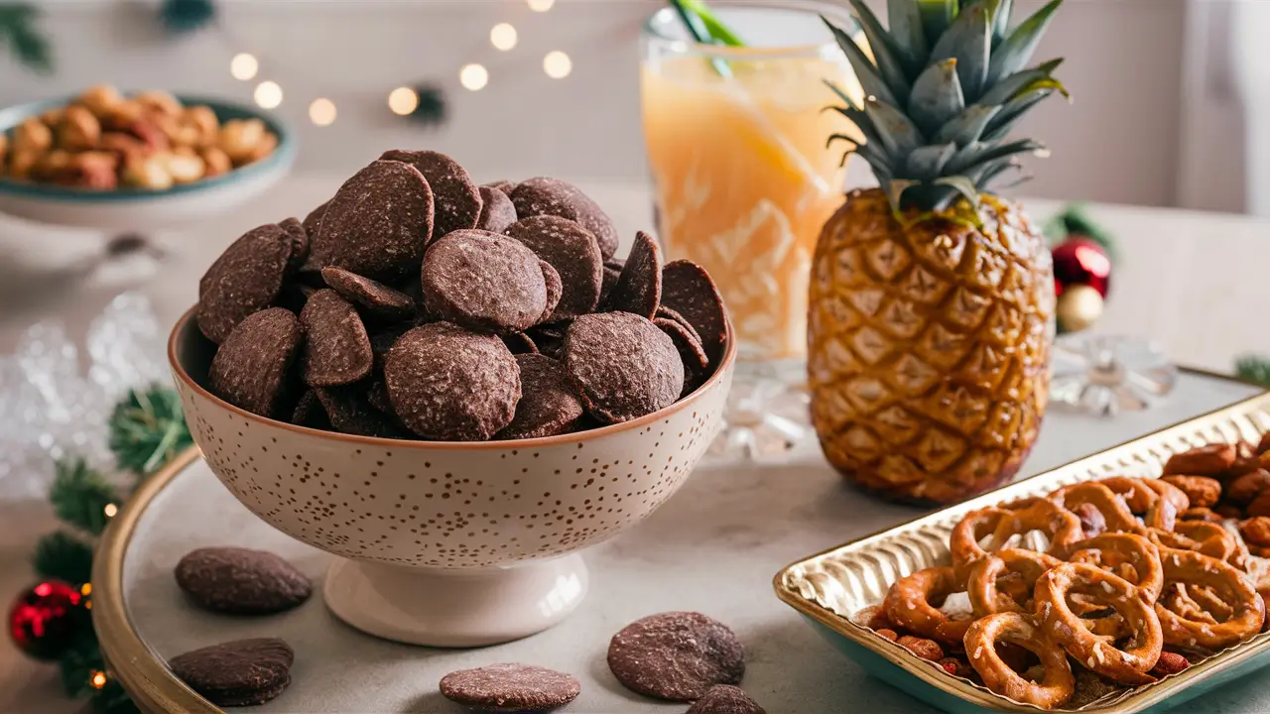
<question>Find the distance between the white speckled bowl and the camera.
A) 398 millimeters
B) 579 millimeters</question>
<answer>B</answer>
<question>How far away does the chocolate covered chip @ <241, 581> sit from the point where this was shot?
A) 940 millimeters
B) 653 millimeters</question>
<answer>B</answer>
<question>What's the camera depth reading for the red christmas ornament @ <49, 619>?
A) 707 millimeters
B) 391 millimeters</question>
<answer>A</answer>
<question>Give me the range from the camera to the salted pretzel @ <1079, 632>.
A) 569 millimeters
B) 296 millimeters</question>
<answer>A</answer>
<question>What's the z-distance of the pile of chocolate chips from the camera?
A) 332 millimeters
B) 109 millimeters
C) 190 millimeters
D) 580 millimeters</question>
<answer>D</answer>
